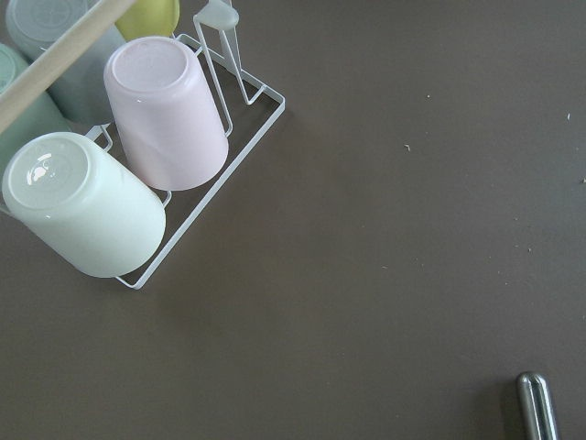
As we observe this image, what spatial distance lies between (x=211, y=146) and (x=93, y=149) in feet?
0.27

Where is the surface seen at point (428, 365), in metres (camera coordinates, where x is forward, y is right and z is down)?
(0.368, 0.116, 0.123)

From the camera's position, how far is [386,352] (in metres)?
0.37

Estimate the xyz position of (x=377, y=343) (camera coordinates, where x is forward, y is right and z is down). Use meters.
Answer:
(0.372, 0.073, 0.105)

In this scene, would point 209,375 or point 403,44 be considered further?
point 403,44

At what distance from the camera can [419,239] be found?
399mm

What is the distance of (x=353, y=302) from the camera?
38.1cm

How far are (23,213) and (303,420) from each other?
0.26 m

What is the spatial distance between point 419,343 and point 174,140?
10.41 inches

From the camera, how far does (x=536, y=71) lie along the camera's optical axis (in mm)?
455

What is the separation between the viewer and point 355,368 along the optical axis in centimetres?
36.5

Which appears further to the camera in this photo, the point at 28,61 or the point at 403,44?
the point at 403,44

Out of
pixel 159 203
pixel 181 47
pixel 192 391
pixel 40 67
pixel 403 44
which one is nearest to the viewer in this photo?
pixel 40 67

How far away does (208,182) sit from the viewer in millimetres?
405

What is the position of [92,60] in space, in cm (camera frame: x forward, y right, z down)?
(27.9, -13.1, -10.6)

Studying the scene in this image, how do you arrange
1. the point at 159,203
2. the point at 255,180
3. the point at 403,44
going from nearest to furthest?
the point at 159,203
the point at 255,180
the point at 403,44

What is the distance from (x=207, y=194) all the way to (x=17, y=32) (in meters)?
0.19

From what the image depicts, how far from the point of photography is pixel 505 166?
423mm

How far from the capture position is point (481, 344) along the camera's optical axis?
0.38 meters

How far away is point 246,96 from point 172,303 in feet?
0.68

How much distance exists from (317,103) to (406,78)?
100 millimetres

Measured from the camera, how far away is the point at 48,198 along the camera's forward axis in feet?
0.75
